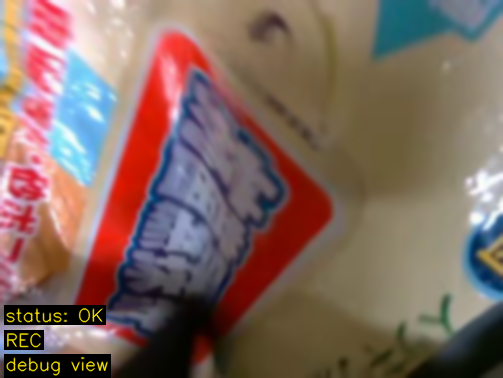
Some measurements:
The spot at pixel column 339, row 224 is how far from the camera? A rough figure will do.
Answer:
roughly 3 inches
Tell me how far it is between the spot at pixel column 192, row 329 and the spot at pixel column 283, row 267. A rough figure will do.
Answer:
roughly 1 inch
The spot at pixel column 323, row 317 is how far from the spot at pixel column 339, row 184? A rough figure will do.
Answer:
roughly 1 inch
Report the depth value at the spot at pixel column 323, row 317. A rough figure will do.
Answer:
roughly 3 inches
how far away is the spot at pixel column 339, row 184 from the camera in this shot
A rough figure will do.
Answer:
roughly 3 inches
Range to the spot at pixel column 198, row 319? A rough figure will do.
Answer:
roughly 3 inches
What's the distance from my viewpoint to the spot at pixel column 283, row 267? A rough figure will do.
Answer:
roughly 3 inches
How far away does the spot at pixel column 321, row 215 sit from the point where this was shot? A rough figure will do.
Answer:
roughly 3 inches
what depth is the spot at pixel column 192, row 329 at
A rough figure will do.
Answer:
roughly 3 inches
